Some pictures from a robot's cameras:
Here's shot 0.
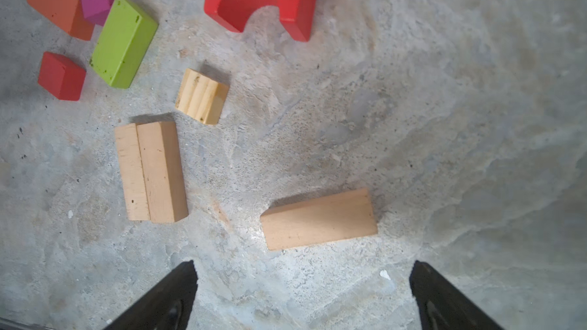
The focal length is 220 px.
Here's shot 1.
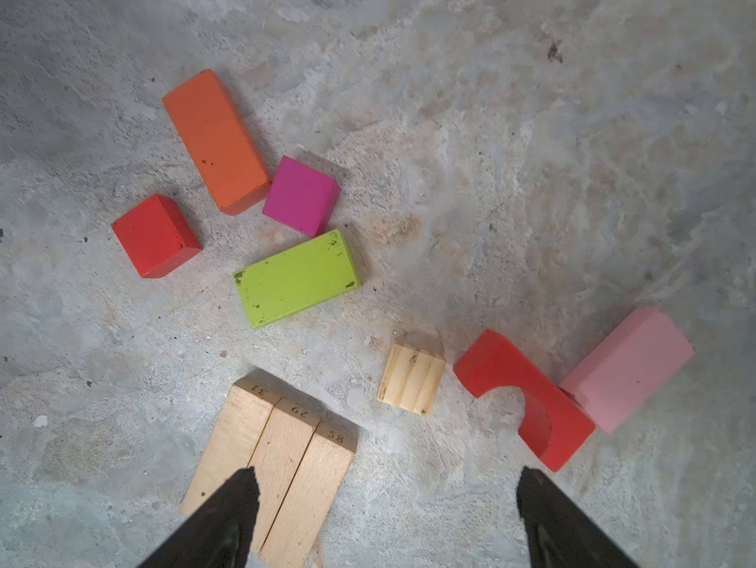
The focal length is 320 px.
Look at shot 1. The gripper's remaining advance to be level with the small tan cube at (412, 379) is 71mm.
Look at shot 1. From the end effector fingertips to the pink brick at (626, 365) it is 144mm.
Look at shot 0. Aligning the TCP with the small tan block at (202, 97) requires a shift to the left.
